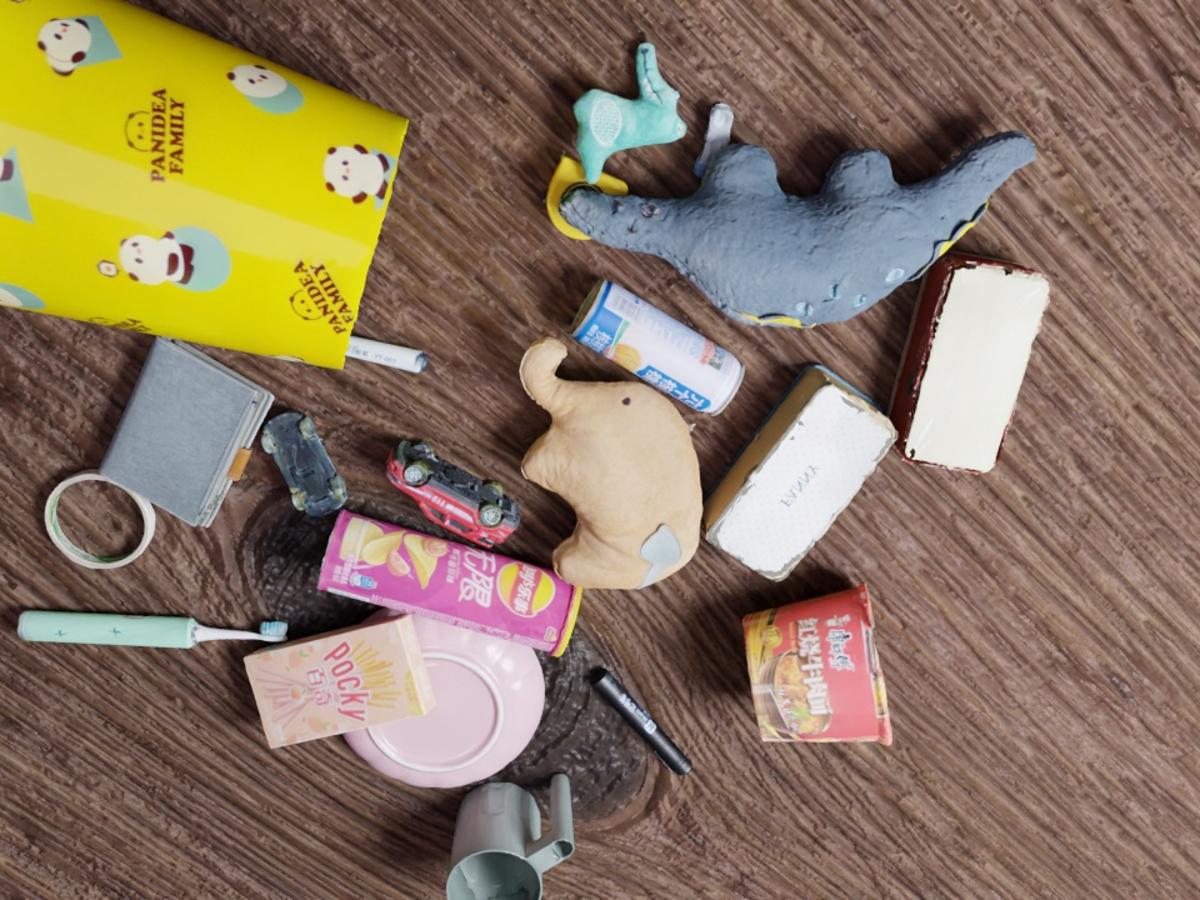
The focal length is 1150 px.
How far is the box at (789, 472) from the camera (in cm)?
94.8
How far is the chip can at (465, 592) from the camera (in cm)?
96.0
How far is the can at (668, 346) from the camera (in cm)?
90.8
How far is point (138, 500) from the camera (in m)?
0.949
